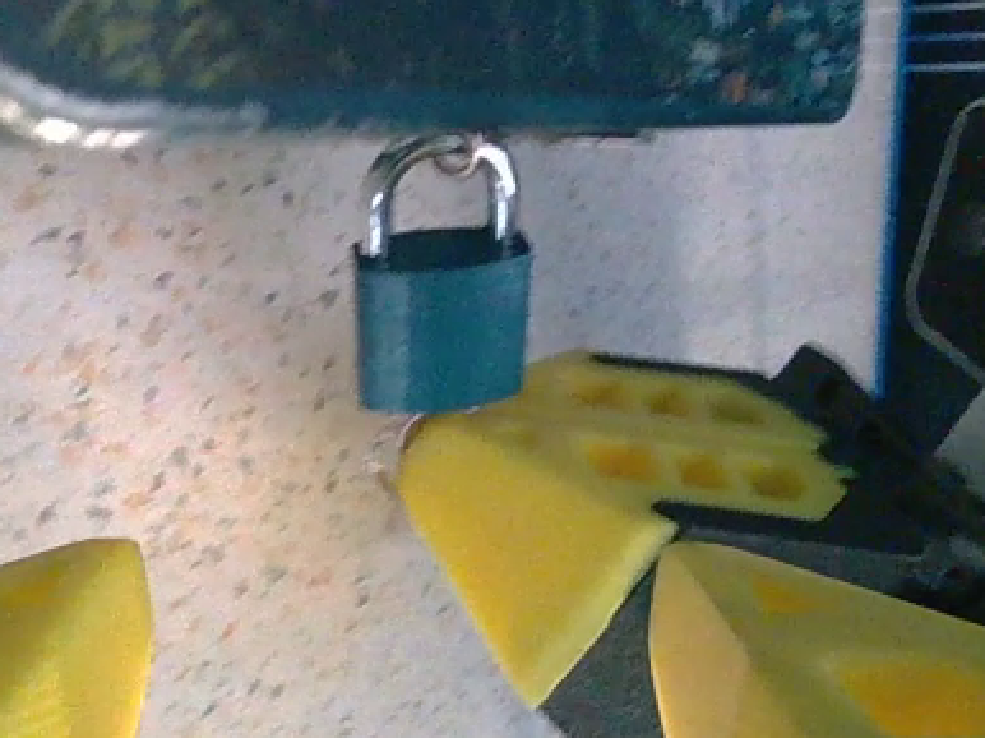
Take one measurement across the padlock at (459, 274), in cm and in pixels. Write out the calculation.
Actual size ≈ 2.4 cm
Edge pixels: (355, 274), (529, 274)
Apparent size = 529 - 355 = 174 px
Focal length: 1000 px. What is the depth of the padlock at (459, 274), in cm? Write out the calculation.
Depth = focal length · actual size / apparent size = 1000 · 2.4 / 174 = 13.8 cm
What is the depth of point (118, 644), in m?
0.085
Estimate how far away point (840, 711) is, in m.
0.061
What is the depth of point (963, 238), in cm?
16.6
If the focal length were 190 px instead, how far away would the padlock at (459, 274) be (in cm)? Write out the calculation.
Depth = focal length · actual size / apparent size = 190 · 2.4 / 174 = 2.6 cm
